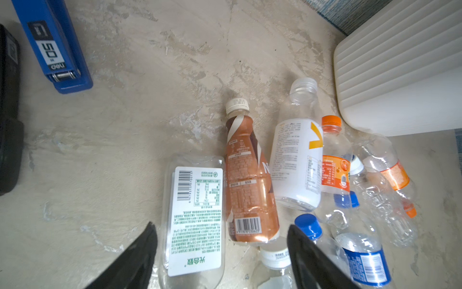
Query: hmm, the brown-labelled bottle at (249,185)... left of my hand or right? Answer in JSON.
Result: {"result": "right"}
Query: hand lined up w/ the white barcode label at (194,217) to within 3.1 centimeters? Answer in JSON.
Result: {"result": false}
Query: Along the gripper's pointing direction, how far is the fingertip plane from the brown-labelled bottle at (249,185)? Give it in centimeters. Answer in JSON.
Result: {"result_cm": 7.4}
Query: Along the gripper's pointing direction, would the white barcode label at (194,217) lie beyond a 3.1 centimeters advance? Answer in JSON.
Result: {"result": true}
